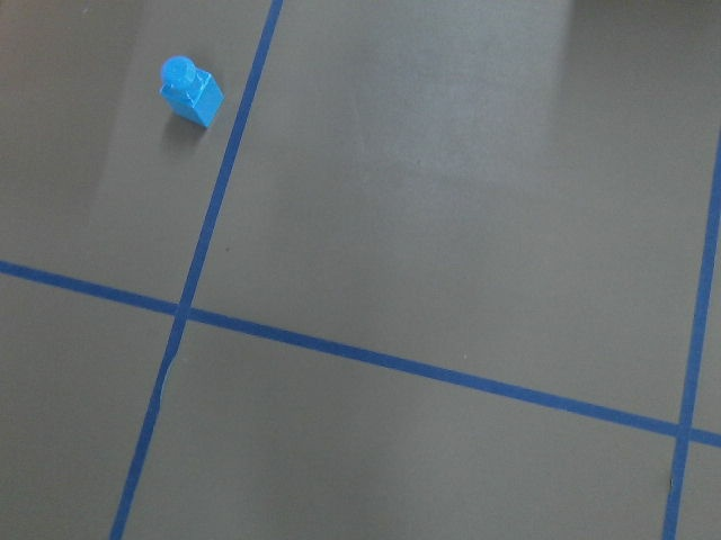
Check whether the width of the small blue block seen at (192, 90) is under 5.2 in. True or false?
true
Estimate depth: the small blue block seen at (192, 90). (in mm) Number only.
403
